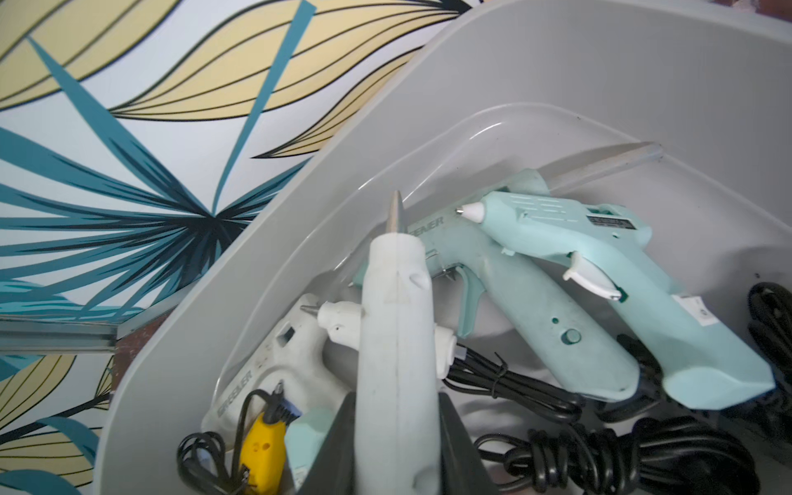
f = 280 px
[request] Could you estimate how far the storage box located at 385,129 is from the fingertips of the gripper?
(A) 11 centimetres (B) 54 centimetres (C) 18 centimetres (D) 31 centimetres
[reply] (C) 18 centimetres
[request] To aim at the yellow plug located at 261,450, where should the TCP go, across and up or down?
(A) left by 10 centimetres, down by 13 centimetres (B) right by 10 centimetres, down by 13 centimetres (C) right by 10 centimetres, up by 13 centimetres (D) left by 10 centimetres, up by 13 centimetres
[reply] (A) left by 10 centimetres, down by 13 centimetres
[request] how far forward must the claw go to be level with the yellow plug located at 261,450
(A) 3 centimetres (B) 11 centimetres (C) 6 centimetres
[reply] (C) 6 centimetres
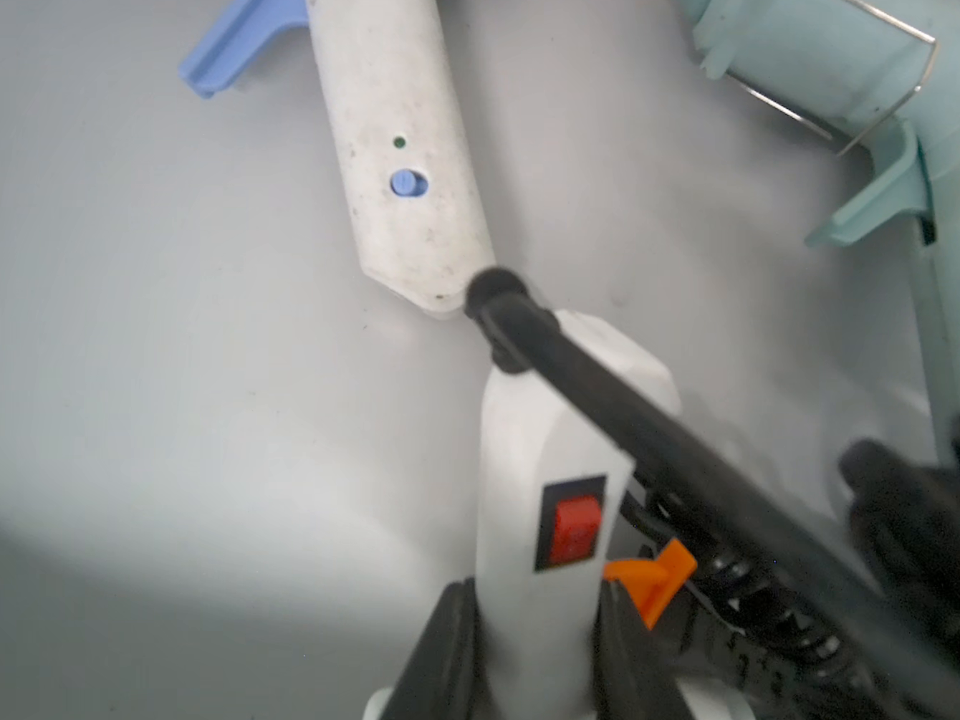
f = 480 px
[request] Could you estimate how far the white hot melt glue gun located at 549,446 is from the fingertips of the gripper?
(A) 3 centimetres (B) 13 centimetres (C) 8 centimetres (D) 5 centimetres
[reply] (D) 5 centimetres
